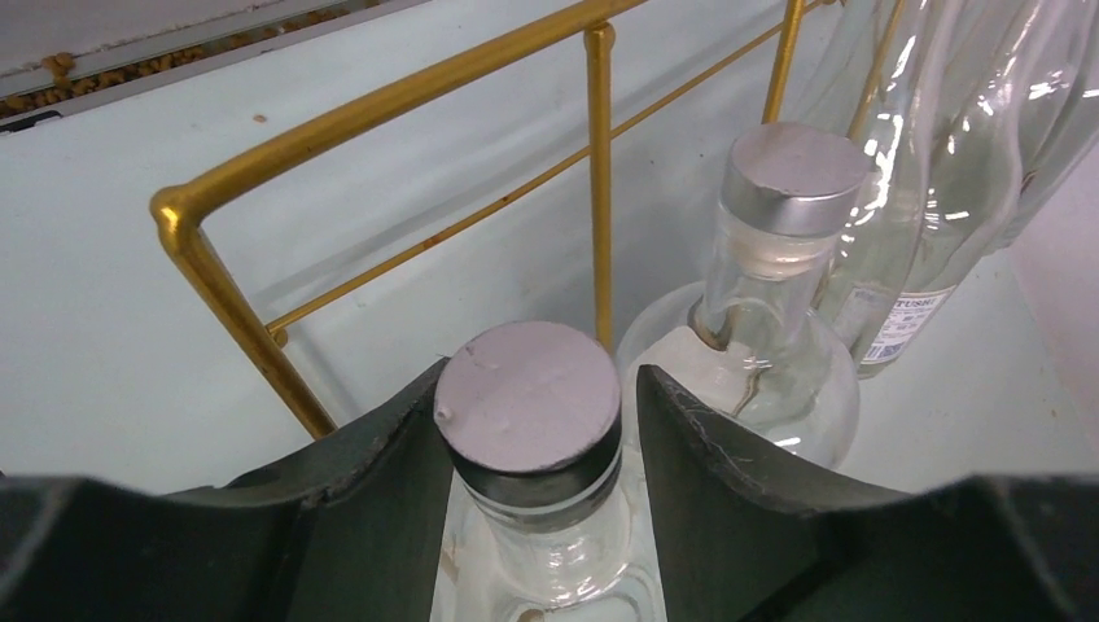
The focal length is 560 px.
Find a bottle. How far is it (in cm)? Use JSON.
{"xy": [734, 336], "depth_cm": 18.1}
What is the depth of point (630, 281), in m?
0.354
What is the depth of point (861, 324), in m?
0.280
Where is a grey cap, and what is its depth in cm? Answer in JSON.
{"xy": [795, 175], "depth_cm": 13.3}
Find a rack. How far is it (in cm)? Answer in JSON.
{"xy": [188, 201], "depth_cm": 7.6}
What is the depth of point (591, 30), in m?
0.111
